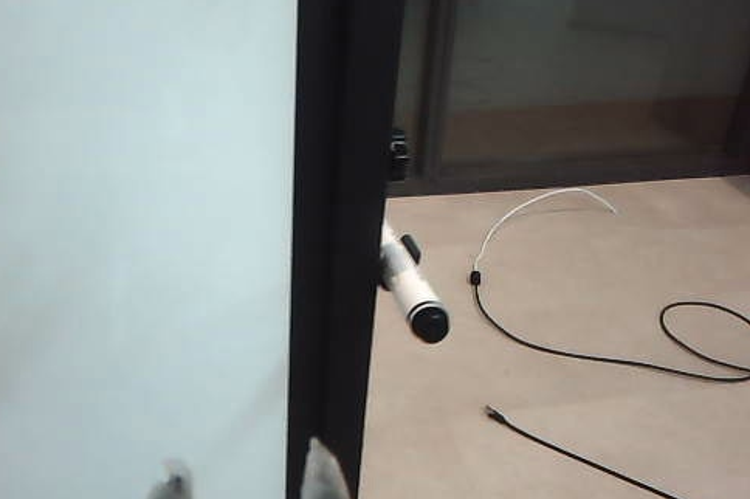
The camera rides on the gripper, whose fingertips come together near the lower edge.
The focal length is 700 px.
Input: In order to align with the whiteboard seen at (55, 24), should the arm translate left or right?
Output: Left.
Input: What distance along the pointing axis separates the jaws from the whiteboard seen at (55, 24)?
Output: About 0.177 m.
